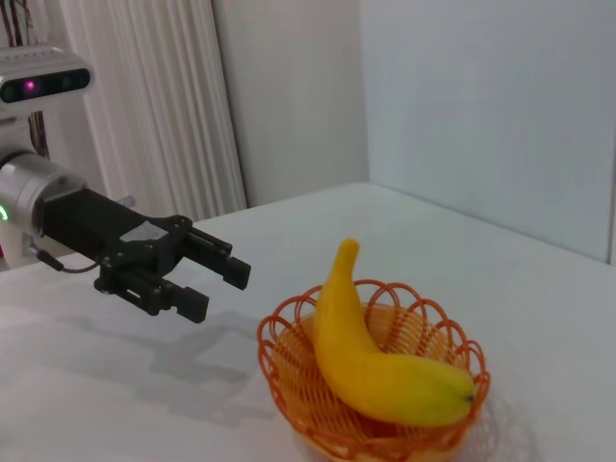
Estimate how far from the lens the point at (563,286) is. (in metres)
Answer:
Approximately 0.487 metres.
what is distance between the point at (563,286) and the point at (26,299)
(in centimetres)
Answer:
About 51.4 centimetres.
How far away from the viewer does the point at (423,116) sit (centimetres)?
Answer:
It's roughly 70.6 centimetres from the lens.
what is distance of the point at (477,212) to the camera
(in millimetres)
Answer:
Maybe 659 millimetres.
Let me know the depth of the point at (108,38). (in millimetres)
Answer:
Roughly 1466 millimetres.
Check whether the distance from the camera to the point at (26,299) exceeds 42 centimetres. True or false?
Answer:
True.
